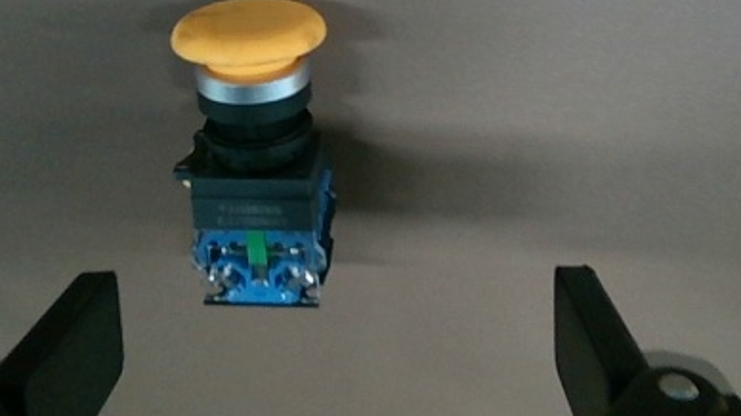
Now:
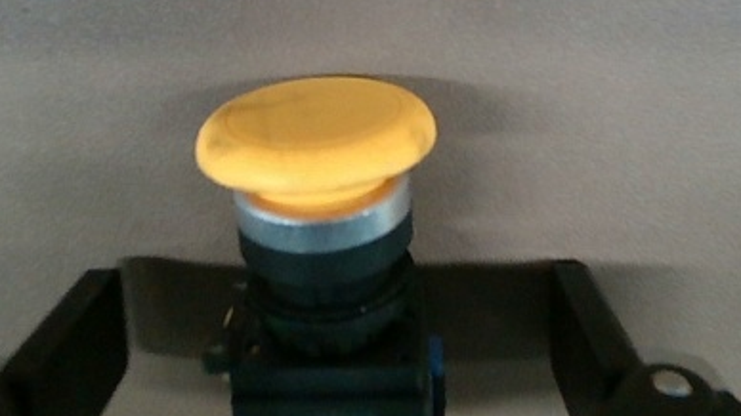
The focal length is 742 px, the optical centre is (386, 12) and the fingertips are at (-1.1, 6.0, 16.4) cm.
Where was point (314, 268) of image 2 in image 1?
[243, 114]
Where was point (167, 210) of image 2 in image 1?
[152, 84]
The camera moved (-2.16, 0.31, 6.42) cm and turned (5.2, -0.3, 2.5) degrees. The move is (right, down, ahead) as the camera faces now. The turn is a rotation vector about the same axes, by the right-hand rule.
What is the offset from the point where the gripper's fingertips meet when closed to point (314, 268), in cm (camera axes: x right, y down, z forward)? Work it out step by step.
In image 1: (243, 114)
Lens distortion: small
Corrected for the turn = (243, 114) rotated by (-5.2, 0.3, -2.5) degrees = (251, 190)
Disparity in y = 190 - 268 = -78 px
Pixels from centre = 190 - 12 = 178 px
Depth = (focal length * move down - pixels from centre * move ahead) / disparity = (742 * 0.31 - 178 * 6.42) / (-78) = (230.02 - 1142.76) / (-78) = -912.74 / (-78) = 11.7 cm
Right of the camera = (x - centre x) * depth / focal length = (314 - 386) * 11.7 / 742 = -1.1 cm
Down from the camera = (y - centre y) * depth / focal length = (268 - 12) * 11.7 / 742 = 4.0 cm
Offset = (right, down, depth) - fingertips = (-1.1, 4.0, 11.7) - (-1.1, 6.0, 16.4) = (0.0, -2.0, -4.7) cm
Between the fingers? no
